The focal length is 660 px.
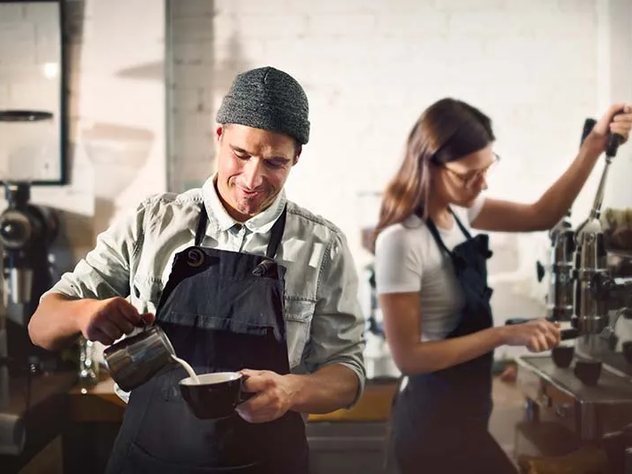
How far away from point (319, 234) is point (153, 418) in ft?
1.62

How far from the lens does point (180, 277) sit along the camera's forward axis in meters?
1.29

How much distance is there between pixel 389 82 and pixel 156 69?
0.50 metres

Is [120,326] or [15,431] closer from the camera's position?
[120,326]

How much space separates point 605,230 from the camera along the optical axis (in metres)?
1.40

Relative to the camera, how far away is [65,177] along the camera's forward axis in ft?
4.81

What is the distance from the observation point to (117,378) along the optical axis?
120cm

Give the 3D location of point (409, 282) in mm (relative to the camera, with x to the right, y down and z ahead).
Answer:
(191, 93, 1357)

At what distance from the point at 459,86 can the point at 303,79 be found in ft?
1.08

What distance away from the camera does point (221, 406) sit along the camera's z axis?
113 centimetres

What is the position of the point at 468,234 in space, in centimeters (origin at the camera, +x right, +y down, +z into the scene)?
(32, -1, 139)

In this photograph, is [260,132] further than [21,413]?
No

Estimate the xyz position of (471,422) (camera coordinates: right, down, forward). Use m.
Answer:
(0.33, 0.40, 1.41)

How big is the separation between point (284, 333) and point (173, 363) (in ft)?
0.72

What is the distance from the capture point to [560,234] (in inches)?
55.2

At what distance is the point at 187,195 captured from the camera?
4.50 feet

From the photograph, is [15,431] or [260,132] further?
[15,431]

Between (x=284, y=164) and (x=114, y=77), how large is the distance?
1.49 feet

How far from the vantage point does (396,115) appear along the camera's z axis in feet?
4.58

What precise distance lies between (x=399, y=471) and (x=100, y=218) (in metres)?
0.85

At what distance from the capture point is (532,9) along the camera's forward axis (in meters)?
1.41
